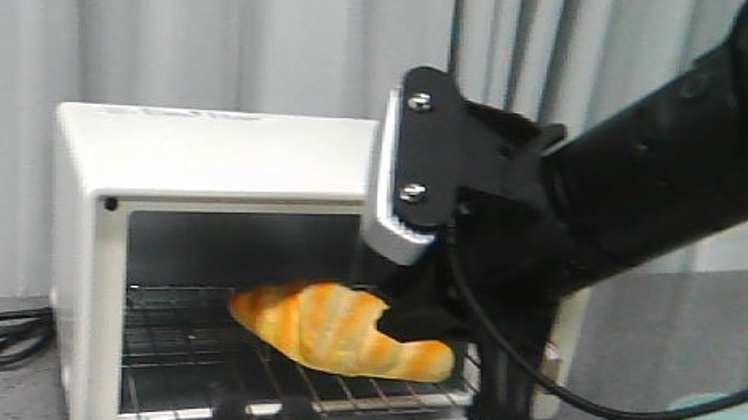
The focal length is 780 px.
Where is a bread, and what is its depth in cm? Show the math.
Position in the image: (320, 323)
Edge pixels: (230, 297), (452, 364)
Span in pixels = sqrt((452 - 230)^2 + (364 - 297)^2) = 232 px
Actual span ≈ 15.9 cm
Distance from the camera = focal length * actual span / span in pixels = 780 * 15.9 / 232 = 53.5 cm
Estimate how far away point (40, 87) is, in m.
0.667
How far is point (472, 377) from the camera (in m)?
0.579
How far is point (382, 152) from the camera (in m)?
0.296
